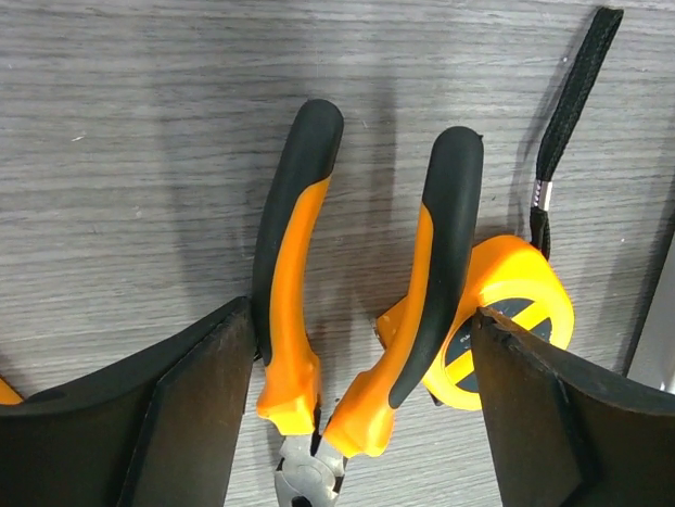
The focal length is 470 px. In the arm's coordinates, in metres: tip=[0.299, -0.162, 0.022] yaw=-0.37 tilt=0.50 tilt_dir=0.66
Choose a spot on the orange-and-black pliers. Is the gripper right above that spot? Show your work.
Orange-and-black pliers: pixel (359, 428)
Going straight down, the gripper lands at: (352, 295)
Gap right in the image: about -0.006 m
Gap up in the image: about -0.026 m
Image right, in the arm's axes = (cos(yaw), sin(yaw)) = (cos(-0.37), sin(-0.37)) = (0.932, -0.362)
Image up, in the arm's axes = (-sin(yaw), cos(yaw)) = (0.362, 0.932)
Move = gap right * image right + gap up * image up = -0.006 * (0.932, -0.362) + (-0.026) * (0.362, 0.932) = (-0.015, -0.022) m
Goal = tip + move = (0.299, -0.162) + (-0.015, -0.022) = (0.284, -0.184) m
Length of the move = sqrt((-0.015)^2 + (-0.022)^2) = 0.027 m
Lined up (within 0.02 m)? 0.027 >= 0.02, so no
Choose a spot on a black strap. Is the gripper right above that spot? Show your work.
Black strap: pixel (599, 37)
Going straight down, the gripper lands at: (352, 295)
Gap right in the image: about 0.073 m
Gap up in the image: about 0.080 m
Image right, in the arm's axes = (cos(yaw), sin(yaw)) = (cos(-0.37), sin(-0.37)) = (0.932, -0.362)
Image up, in the arm's axes = (-sin(yaw), cos(yaw)) = (0.362, 0.932)
Move = gap right * image right + gap up * image up = 0.073 * (0.932, -0.362) + 0.080 * (0.362, 0.932) = (0.097, 0.048) m
Goal = tip + move = (0.299, -0.162) + (0.097, 0.048) = (0.396, -0.114) m
Length of the move = sqrt(0.097^2 + 0.048^2) = 0.108 m
Lined up (within 0.02 m)? 0.108 >= 0.02, so no
